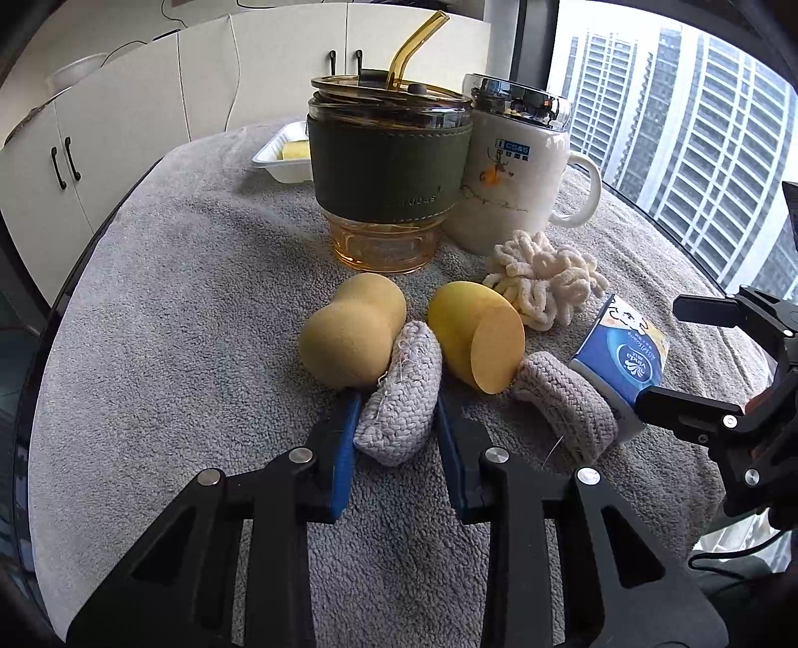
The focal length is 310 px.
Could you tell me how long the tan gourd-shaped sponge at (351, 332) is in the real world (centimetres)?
around 5.4cm

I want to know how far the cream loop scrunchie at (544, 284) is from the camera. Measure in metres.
Depth: 0.143m.

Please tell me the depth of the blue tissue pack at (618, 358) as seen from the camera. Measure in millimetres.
It's 119mm away.

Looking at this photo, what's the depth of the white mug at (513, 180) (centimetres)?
16.1cm from the camera.

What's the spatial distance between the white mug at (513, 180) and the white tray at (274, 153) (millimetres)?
Best guess: 257mm.

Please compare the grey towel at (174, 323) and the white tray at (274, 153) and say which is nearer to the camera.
The grey towel, I think.

